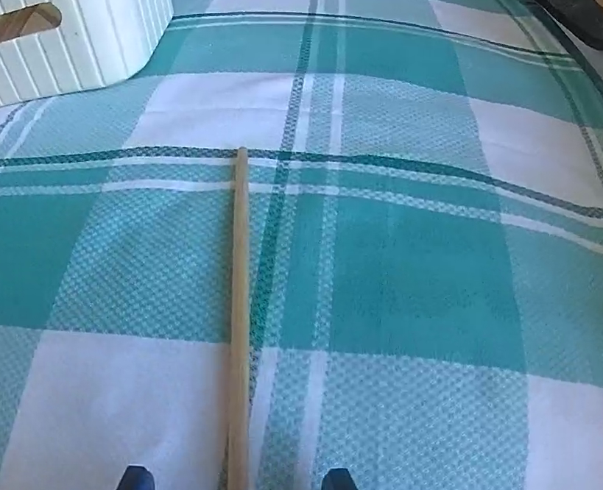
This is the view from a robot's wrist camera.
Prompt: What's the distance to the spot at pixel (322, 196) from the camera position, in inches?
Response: Around 7.5 inches.

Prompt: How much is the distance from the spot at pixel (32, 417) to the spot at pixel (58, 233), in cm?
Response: Just about 8.2 centimetres.

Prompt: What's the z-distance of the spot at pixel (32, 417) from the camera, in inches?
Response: That's 5.0 inches.

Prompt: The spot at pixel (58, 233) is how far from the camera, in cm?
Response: Roughly 17.5 centimetres from the viewpoint.

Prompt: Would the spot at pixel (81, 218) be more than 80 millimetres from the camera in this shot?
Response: Yep

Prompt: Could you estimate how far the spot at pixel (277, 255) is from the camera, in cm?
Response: I'd say 17.0 centimetres.

